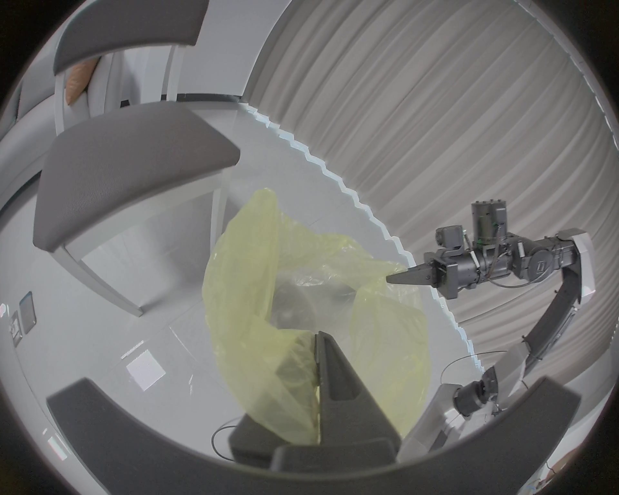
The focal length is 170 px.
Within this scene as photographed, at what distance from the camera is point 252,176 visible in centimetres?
92.8

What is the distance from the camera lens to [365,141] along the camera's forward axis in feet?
3.842

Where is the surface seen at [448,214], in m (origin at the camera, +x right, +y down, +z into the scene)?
(1.060, -0.267, 1.047)

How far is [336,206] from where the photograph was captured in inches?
47.48

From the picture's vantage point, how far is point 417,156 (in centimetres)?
100.1

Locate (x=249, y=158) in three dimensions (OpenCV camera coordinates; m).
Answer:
(-0.414, -0.617, 1.008)

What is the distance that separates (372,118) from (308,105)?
611mm

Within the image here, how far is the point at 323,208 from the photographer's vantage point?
3.630ft

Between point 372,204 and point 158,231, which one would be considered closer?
point 158,231

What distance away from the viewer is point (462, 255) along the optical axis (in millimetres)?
168

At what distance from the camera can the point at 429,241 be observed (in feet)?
4.013

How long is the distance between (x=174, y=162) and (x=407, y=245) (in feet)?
5.181

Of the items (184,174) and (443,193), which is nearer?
(184,174)

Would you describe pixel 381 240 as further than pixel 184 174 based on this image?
Yes

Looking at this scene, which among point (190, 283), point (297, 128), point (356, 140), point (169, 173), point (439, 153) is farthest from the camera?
point (297, 128)

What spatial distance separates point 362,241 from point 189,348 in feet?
3.632

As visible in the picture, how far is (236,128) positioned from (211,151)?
51.62 inches

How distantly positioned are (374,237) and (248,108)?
196.1cm

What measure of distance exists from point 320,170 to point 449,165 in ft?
3.405

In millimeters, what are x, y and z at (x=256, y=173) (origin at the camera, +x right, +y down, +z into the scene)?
(-336, -472, 958)

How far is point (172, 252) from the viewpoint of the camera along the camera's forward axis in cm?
50.6

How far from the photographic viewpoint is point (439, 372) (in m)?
0.863

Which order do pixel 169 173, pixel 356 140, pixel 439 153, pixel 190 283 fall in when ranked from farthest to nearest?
pixel 356 140 > pixel 439 153 > pixel 190 283 > pixel 169 173
